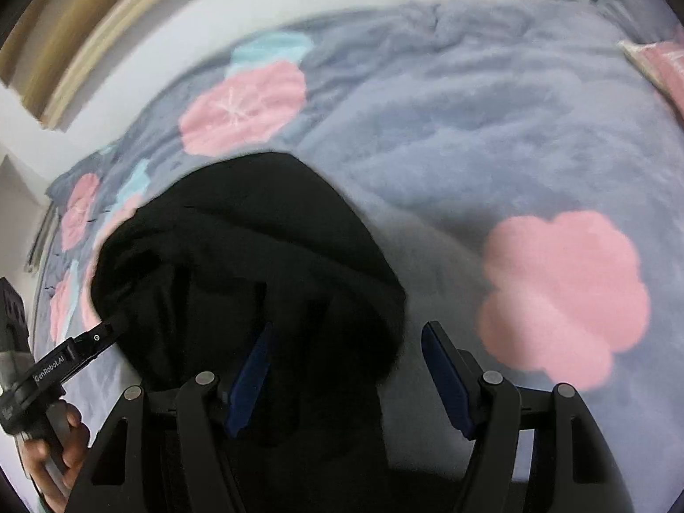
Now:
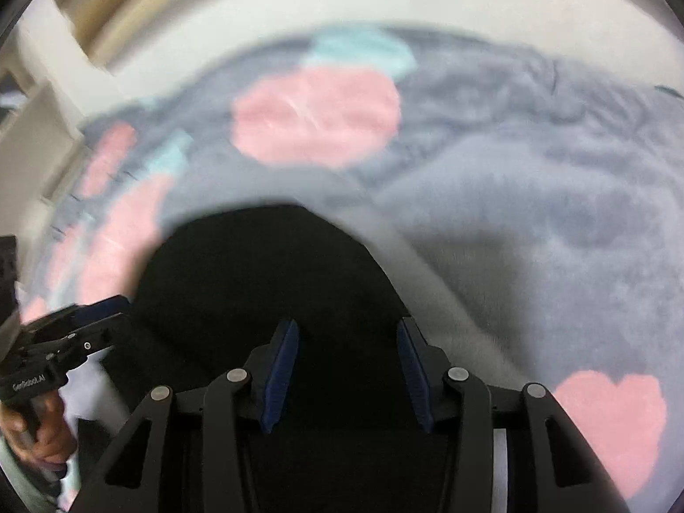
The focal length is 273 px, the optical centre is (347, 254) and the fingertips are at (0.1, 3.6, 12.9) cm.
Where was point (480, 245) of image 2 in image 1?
[381, 152]
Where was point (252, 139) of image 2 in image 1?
[197, 142]
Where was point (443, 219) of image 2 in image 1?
[348, 144]
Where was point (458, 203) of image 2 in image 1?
[358, 130]
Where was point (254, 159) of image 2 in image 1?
[202, 155]
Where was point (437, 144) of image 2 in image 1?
[338, 98]
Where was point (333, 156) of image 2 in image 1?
[261, 133]
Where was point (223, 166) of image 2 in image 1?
[179, 168]
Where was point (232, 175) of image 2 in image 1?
[187, 170]
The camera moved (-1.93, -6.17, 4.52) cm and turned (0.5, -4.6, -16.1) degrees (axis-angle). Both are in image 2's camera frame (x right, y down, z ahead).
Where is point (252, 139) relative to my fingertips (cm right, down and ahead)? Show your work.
In image 1: (197, 142)
Lens distortion: too large to triangulate
Depth ~ 25.4 cm
Right of the camera ~ -9.9 cm
Down from the camera ~ -12.0 cm
From the fingertips = (right, down, depth) - fingertips = (-9.9, -12.0, 25.4) - (0.1, 3.6, 12.9) = (-10.0, -15.6, 12.5) cm
Between the fingers? no
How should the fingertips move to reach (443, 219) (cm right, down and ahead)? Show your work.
In image 1: (348, 144)
Lens distortion: too large to triangulate
Depth ~ 17.0 cm
Right of the camera ~ 6.3 cm
Down from the camera ~ -2.3 cm
From the fingertips = (right, down, depth) - fingertips = (6.3, -2.3, 17.0) - (0.1, 3.6, 12.9) = (6.2, -5.9, 4.1) cm
Between the fingers? no
